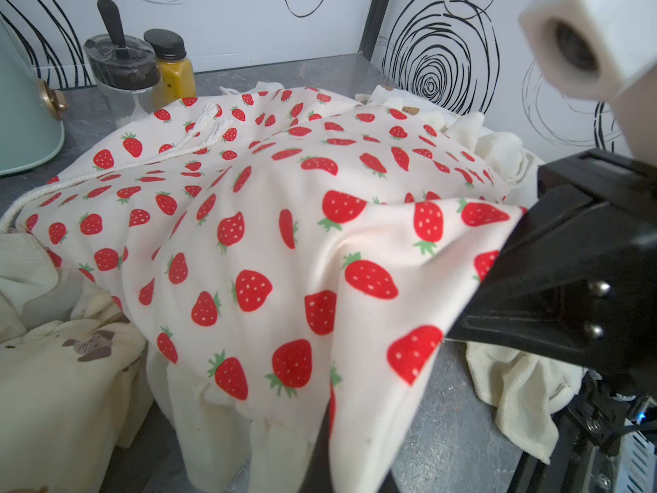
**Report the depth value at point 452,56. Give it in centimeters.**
61.2 cm

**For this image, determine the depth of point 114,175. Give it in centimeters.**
29.1 cm

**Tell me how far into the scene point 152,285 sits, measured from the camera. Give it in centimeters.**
20.5 cm

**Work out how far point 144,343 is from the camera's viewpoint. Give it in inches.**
8.6 in

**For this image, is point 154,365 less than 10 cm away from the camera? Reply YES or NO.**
NO

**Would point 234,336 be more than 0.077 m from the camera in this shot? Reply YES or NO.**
YES

